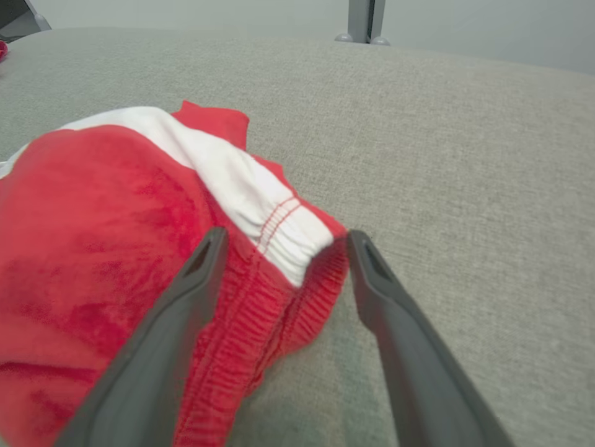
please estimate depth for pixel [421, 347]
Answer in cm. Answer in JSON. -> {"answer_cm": 6.8}
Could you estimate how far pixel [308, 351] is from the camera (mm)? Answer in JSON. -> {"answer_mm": 131}
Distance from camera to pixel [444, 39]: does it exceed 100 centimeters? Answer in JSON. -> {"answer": false}
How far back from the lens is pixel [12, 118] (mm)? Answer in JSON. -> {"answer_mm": 260}
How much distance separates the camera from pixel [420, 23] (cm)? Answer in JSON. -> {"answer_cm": 50.5}
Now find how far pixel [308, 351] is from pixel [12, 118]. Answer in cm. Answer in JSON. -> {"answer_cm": 33.3}
